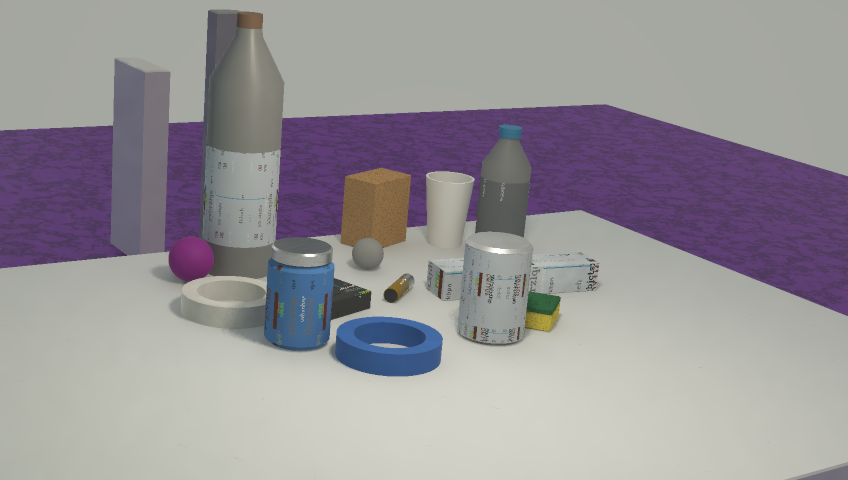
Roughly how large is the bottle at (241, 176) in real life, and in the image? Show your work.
Actual size ≈ 30.9 cm
Endpoints: (236, 275), (250, 12)
Size in pixels = √((250 - 236)² + (275 - 12)²) = 263 px
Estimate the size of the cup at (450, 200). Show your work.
Actual size ≈ 10.6 cm
Endpoints: (450, 172), (450, 247)
Size in pixels = 247 - 172 = 75 px
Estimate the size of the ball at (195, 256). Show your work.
Actual size ≈ 5.2 cm
Endpoints: (169, 264), (212, 252)
Size in pixels = √((212 - 169)² + (264 - 252)²) = 45 px
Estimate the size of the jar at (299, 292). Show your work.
Actual size ≈ 11.8 cm
Endpoints: (295, 350), (303, 237)
Size in pixels = √((303 - 295)² + (350 - 237)²) = 113 px
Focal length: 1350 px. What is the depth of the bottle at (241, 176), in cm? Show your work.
Distance = focal length × actual size / size in pixels = 1350 × 30.9 / 263 = 158.6 cm
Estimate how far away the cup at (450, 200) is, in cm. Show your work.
Distance = focal length × actual size / size in pixels = 1350 × 10.6 / 75 = 190.8 cm
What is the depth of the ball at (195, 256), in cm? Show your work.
Distance = focal length × actual size / size in pixels = 1350 × 5.2 / 45 = 156.0 cm
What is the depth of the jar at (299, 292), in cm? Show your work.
Distance = focal length × actual size / size in pixels = 1350 × 11.8 / 113 = 141.0 cm
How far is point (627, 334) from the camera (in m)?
1.544
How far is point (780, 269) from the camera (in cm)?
486.7
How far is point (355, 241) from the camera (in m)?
1.779
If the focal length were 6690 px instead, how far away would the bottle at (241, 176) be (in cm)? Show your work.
Distance = focal length × actual size / size in pixels = 6690 × 30.9 / 263 = 786.0 cm
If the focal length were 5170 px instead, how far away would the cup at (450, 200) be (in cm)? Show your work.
Distance = focal length × actual size / size in pixels = 5170 × 10.6 / 75 = 730.7 cm
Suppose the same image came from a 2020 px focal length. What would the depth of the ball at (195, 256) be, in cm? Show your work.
Distance = focal length × actual size / size in pixels = 2020 × 5.2 / 45 = 233.4 cm
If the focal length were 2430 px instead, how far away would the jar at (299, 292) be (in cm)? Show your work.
Distance = focal length × actual size / size in pixels = 2430 × 11.8 / 113 = 253.8 cm
